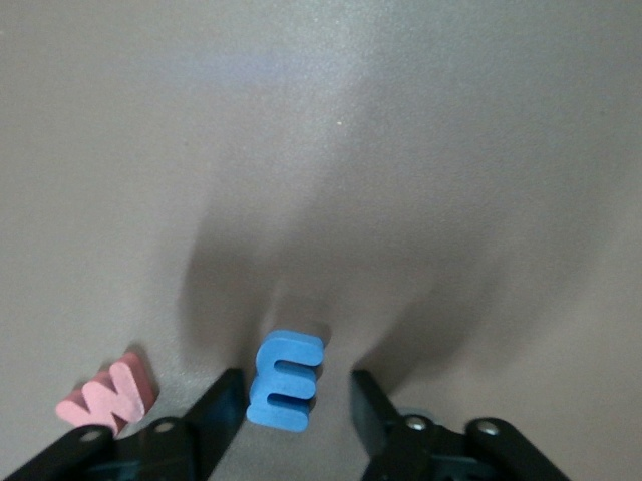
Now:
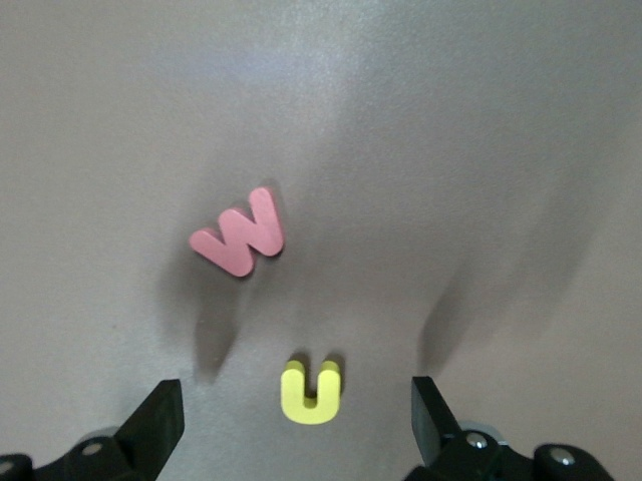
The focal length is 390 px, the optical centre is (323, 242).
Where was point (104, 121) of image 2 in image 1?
out of view
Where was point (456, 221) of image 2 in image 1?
[322, 384]
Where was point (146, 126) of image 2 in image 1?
[14, 297]
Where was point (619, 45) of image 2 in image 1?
[474, 217]
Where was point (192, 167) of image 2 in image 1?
[61, 334]
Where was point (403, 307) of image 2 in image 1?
[276, 462]
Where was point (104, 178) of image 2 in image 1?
out of view
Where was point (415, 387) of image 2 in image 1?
on the gripper
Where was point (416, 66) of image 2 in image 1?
[271, 239]
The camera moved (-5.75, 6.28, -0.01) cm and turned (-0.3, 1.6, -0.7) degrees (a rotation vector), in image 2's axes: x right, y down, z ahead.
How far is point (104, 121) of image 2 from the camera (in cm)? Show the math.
Match in image 1: out of view, so can't triangulate
Depth ≈ 14.6 cm
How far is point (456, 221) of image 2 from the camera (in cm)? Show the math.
Match in image 1: (322, 384)
Lens distortion: small
Without the rotation = (322, 384) rotated by (0.3, -1.6, 0.7) degrees = (309, 382)
Parallax in y = 382 − 221 = 161 px
Pixels from centre = 382 − 242 = 140 px
Depth = (focal length × move down − pixels from centre × move ahead) / parallax = (390 × 6.28 − 140 × (-0.01)) / 161 = (2449.2 − (-1.4)) / 161 = 2450.6 / 161 = 15.2 cm
